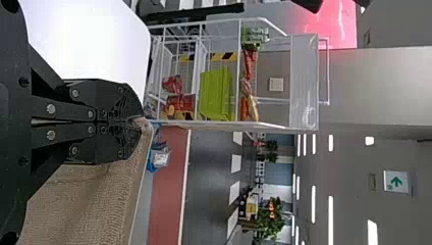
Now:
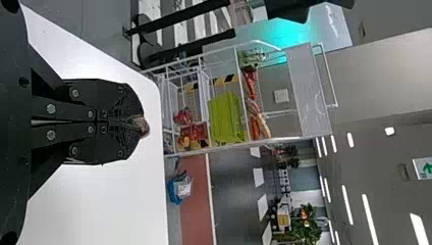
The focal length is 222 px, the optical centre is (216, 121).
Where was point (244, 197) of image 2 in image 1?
[218, 180]
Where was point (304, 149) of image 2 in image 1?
[284, 146]
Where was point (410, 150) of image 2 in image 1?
[383, 162]
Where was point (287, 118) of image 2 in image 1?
[277, 108]
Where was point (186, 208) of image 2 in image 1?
[160, 179]
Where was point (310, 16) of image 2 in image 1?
[322, 7]
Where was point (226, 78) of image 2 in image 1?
[225, 55]
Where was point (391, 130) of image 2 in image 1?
[371, 140]
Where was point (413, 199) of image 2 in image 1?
[374, 208]
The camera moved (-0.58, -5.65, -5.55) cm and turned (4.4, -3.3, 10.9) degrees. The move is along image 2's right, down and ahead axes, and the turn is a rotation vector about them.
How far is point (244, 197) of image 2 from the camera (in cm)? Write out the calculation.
In image 1: (218, 180)
Lens distortion: small
Without the rotation = (218, 180) rotated by (-4.4, 3.3, -10.9) degrees = (244, 196)
Disparity in y = 196 − 197 = -1 px, too small to triangulate
Estimated depth ≈ 483.4 cm
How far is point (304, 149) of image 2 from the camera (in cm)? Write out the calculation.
In image 1: (284, 146)
Lens distortion: small
Without the rotation = (284, 146) rotated by (-4.4, 3.3, -10.9) degrees = (304, 149)
Disparity in x = 304 − 304 = 0 px, too small to triangulate
Estimated depth ≈ 1235.8 cm
